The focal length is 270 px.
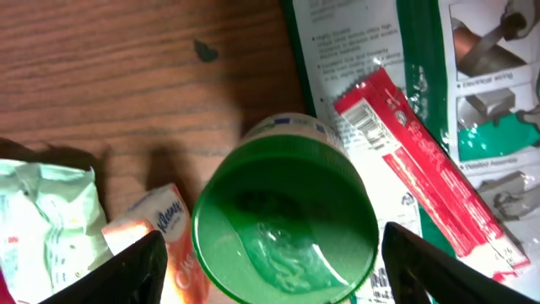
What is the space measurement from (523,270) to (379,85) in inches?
5.78

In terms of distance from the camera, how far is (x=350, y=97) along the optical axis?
0.151m

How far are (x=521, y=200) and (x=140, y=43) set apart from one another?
0.802ft

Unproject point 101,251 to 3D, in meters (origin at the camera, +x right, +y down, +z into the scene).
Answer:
(-0.111, 0.068, 0.181)

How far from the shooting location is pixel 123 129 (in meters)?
0.175

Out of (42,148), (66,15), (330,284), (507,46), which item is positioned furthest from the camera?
(42,148)

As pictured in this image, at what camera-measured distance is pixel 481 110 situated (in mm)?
146

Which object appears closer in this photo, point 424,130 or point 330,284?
point 330,284

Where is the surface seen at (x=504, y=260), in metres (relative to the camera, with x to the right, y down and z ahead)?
(0.141, 0.066, 0.162)

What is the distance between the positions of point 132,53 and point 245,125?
0.080 m

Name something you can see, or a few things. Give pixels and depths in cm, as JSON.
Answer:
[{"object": "flat green package", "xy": [405, 84], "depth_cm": 14.6}, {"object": "red stick sachet", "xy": [422, 160], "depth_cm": 14.9}, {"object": "green lid", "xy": [283, 224], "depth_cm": 9.0}, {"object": "orange tissue pack", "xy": [182, 252], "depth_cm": 15.5}]

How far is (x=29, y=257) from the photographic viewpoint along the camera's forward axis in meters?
0.170

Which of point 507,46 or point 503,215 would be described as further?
point 503,215

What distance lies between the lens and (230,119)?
17.1 centimetres

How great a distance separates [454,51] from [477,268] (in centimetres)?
13.0

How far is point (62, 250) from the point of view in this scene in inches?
6.72

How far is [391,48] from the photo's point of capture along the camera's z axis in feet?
0.469

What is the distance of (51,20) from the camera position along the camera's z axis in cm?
16.1
